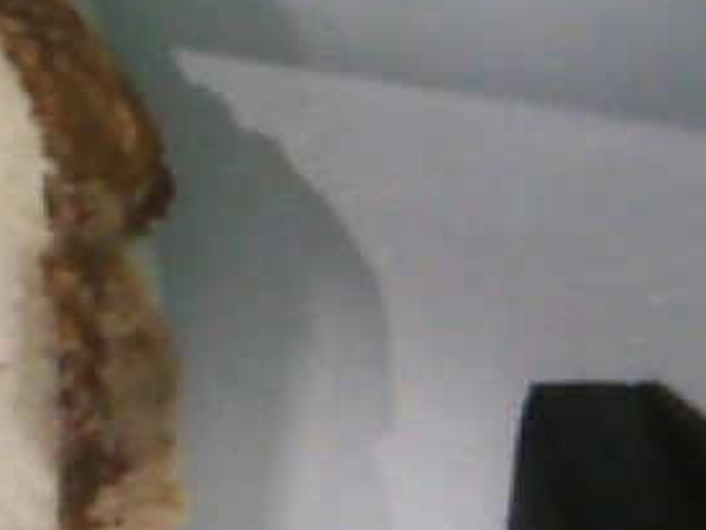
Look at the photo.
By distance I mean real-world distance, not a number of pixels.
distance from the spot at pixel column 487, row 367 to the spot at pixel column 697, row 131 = 3.6 cm
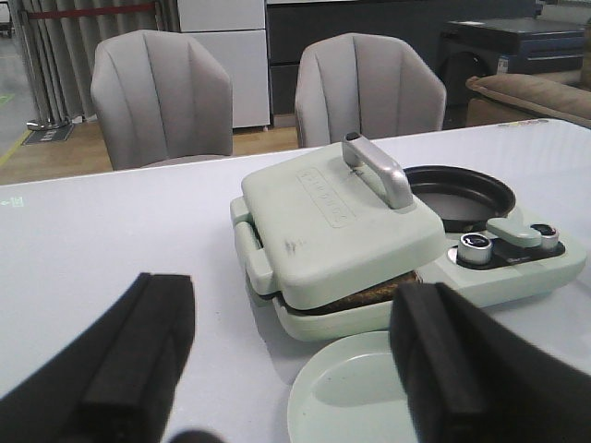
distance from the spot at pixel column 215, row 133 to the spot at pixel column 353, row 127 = 56.2 cm
